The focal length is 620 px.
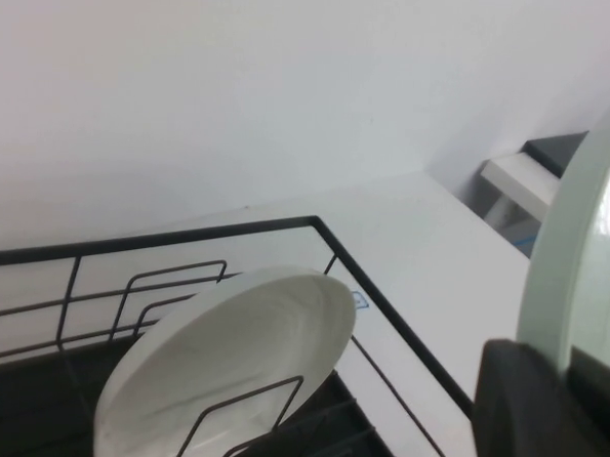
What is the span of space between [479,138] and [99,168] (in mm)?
606

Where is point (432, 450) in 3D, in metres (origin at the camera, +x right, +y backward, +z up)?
(0.127, -0.624, -0.222)

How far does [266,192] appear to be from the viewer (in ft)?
2.362

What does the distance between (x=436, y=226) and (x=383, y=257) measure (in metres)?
0.147

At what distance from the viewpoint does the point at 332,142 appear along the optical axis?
73.5 centimetres

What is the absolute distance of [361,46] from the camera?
2.146ft

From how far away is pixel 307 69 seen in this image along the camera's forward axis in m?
0.628

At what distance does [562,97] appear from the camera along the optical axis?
103.8 cm

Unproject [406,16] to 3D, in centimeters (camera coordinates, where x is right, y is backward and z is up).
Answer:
(10.6, -66.4, 22.2)

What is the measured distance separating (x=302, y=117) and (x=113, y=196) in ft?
0.712

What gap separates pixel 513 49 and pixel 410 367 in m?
0.444

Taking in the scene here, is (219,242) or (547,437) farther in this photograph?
(219,242)

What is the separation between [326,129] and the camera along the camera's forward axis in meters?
0.712

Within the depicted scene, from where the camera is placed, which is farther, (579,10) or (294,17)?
(579,10)

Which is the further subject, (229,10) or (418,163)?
(418,163)

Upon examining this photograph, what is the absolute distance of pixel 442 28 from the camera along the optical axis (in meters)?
0.713

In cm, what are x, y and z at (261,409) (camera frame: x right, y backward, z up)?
(-3.0, -43.5, -12.7)

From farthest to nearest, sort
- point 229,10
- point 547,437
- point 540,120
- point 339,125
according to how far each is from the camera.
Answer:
1. point 540,120
2. point 339,125
3. point 229,10
4. point 547,437

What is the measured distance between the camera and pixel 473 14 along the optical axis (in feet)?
2.394

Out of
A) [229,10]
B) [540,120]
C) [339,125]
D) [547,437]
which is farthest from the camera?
[540,120]

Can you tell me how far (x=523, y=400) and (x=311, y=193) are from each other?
2.318 feet

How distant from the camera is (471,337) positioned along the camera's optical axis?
29.94 inches

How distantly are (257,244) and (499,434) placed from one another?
0.661 metres
